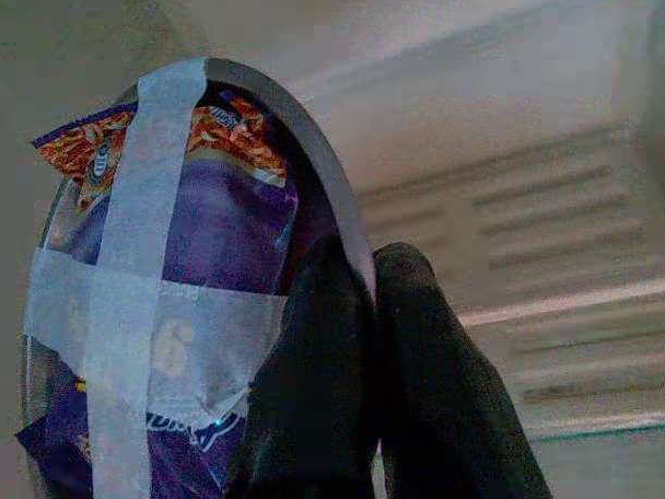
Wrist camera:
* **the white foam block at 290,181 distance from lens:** Not found.
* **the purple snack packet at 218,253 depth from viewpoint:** 10.5 centimeters.
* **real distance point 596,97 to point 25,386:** 38.2 centimeters.
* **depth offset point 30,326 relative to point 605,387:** -10.5 centimeters.
